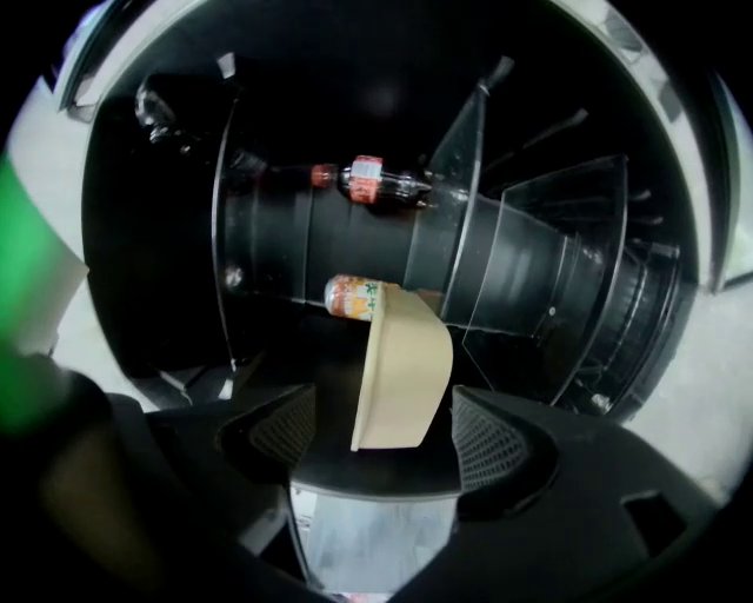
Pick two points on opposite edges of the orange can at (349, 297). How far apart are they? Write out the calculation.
Physical size ≈ 6.1 cm
Edge pixels: (346, 317), (354, 277)
Size in the image = √((354 − 346)² + (317 − 277)²) = 41 px
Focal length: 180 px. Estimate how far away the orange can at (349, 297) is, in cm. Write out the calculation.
Distance from the camera = focal length × physical size ÷ size in the image = 180 × 6.1 ÷ 41 = 26.8 cm
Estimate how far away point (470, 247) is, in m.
0.33
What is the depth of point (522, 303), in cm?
37.4
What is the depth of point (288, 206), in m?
0.30
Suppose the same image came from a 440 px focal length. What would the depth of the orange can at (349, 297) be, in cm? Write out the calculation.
Distance from the camera = focal length × physical size ÷ size in the image = 440 × 6.1 ÷ 41 = 65.5 cm
